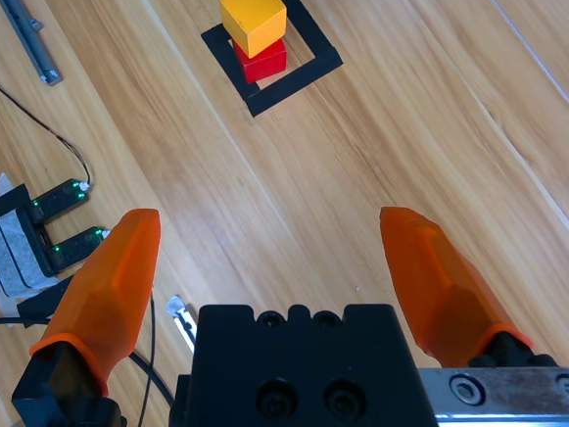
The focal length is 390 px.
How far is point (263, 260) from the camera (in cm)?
35.7
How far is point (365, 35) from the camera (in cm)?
37.2
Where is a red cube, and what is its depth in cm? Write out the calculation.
Location: (267, 64)
Edges: (239, 63), (284, 46)
Size in pixels = sqrt((284 - 239)^2 + (63 - 46)^2) = 48 px
Actual size: about 4.2 cm
Depth = focal length * actual size / size in pixels = 390 * 4.2 / 48 = 34.1 cm
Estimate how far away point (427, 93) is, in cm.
36.2
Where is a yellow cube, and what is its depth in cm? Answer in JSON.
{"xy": [252, 10], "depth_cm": 29.7}
